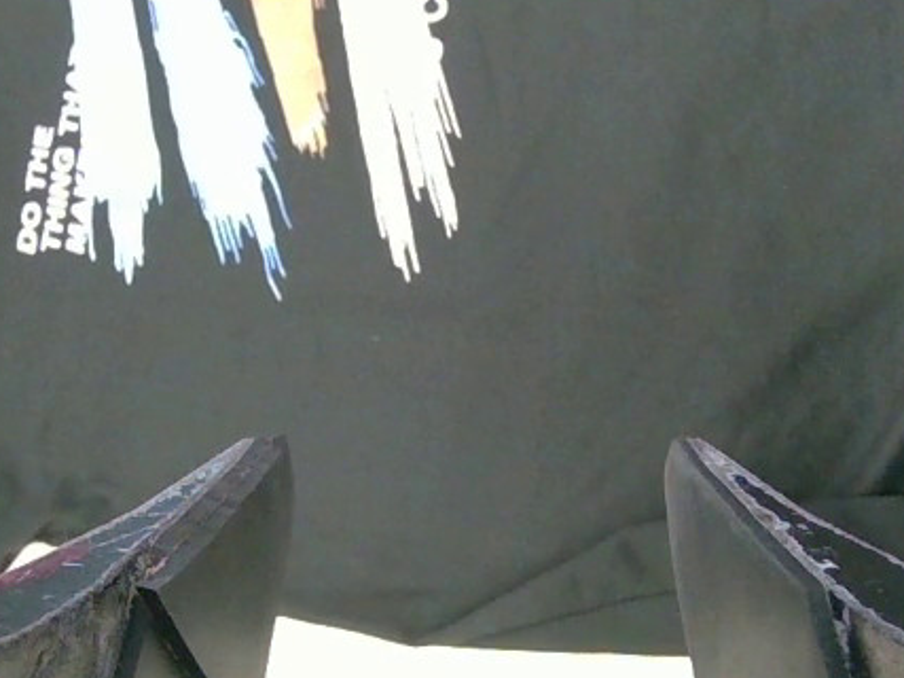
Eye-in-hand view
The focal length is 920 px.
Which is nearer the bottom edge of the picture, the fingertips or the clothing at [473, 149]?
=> the fingertips
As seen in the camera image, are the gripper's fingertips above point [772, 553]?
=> yes
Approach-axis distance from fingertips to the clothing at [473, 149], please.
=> around 18.7cm
